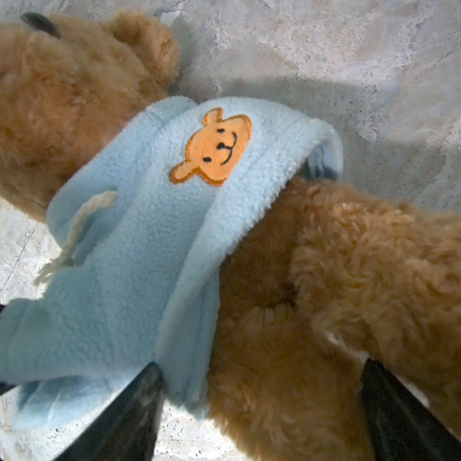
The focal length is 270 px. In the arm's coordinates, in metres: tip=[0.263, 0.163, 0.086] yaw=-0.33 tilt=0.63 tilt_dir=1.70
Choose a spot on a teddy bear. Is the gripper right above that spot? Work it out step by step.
Teddy bear: at (405, 286)
Going straight down, the gripper lands at: (259, 376)
Offset right in the image ≈ 0.047 m
Offset up in the image ≈ 0.031 m
Image right, in the arm's axes = (cos(yaw), sin(yaw)) = (cos(-0.33), sin(-0.33)) = (0.946, -0.324)
Image up, in the arm's axes = (-sin(yaw), cos(yaw)) = (0.324, 0.946)
Move = offset right × image right + offset up × image up = 0.047 × (0.946, -0.324) + 0.031 × (0.324, 0.946) = (0.055, 0.014) m
Goal = tip + move = (0.263, 0.163) + (0.055, 0.014) = (0.318, 0.177) m
Distance to move = √(0.055² + 0.014²) = 0.057 m
Lined up (within 0.02 m)? 0.057 ≥ 0.02, so no
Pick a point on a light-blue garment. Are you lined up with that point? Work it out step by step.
Light-blue garment: at (126, 254)
Going straight down, the gripper lands at: (259, 376)
Offset right in the image ≈ -0.049 m
Offset up in the image ≈ 0.039 m
Image right, in the arm's axes = (cos(yaw), sin(yaw)) = (cos(-0.33), sin(-0.33)) = (0.946, -0.324)
Image up, in the arm's axes = (-sin(yaw), cos(yaw)) = (0.324, 0.946)
Move = offset right × image right + offset up × image up = -0.049 × (0.946, -0.324) + 0.039 × (0.324, 0.946) = (-0.034, 0.053) m
Goal = tip + move = (0.263, 0.163) + (-0.034, 0.053) = (0.229, 0.216) m
Distance to move = √((-0.034)² + 0.053²) = 0.063 m
Lined up (within 0.02 m)? 0.063 ≥ 0.02, so no
